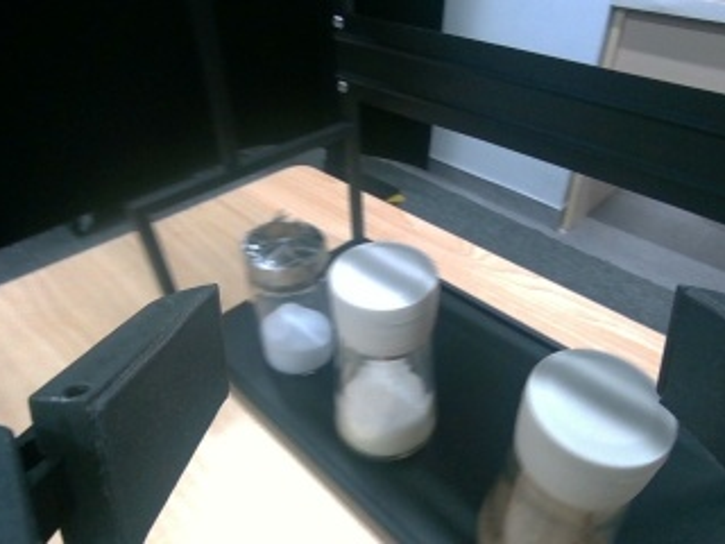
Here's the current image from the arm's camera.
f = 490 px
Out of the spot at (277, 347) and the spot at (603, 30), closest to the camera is the spot at (277, 347).
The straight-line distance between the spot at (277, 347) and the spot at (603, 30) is 127.4 centimetres.
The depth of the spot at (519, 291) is 47.2 centimetres.
